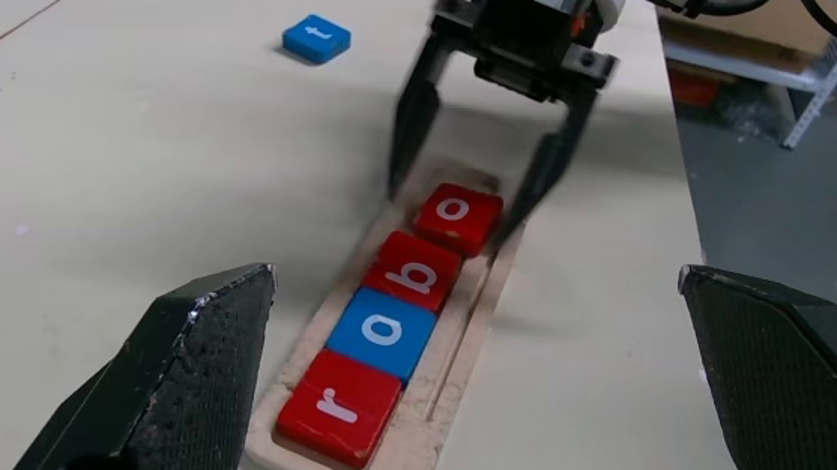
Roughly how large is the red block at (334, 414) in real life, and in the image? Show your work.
True size ~ 3.3 cm
Edges: (318, 450), (358, 363)
Size in the image = sqrt((358 - 318)**2 + (450 - 363)**2) = 96 px
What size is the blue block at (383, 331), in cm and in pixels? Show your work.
True size ~ 3.3 cm
Edges: (345, 312), (421, 351)
Size in the image = sqrt((421 - 345)**2 + (351 - 312)**2) = 85 px
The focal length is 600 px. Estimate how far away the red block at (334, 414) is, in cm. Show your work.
Depth = focal length * true size / size in the image = 600 * 3.3 / 96 = 20.6 cm
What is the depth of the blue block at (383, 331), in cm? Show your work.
Depth = focal length * true size / size in the image = 600 * 3.3 / 85 = 23.3 cm
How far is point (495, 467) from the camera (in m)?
0.198
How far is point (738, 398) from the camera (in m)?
0.085
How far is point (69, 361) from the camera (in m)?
0.206
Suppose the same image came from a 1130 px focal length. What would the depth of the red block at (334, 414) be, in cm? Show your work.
Depth = focal length * true size / size in the image = 1130 * 3.3 / 96 = 38.8 cm
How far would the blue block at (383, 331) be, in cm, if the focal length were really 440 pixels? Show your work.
Depth = focal length * true size / size in the image = 440 * 3.3 / 85 = 17.1 cm
